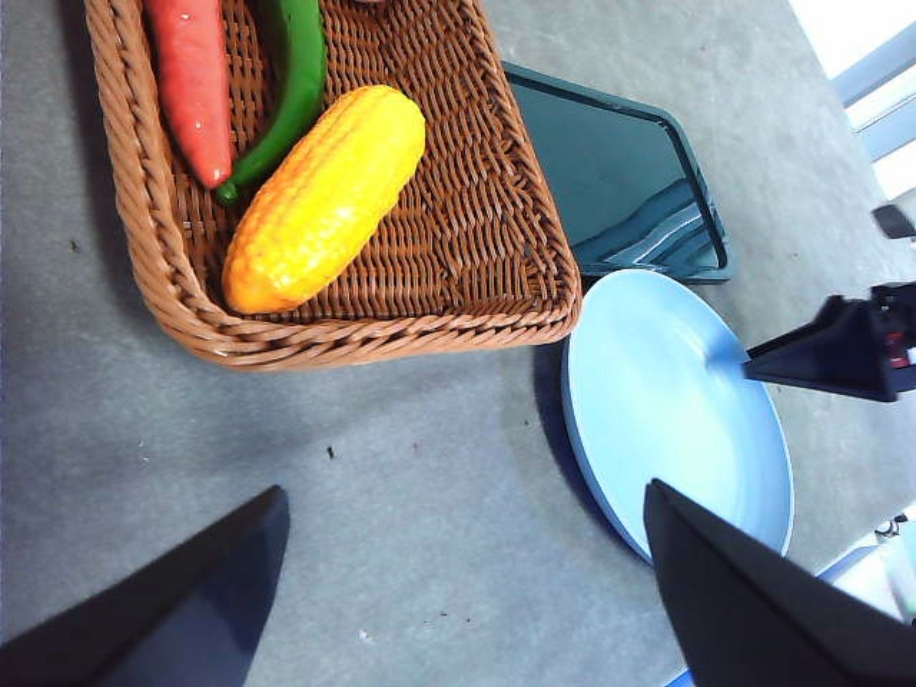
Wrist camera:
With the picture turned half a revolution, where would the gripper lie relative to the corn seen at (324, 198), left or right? left
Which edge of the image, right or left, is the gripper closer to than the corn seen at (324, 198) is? right
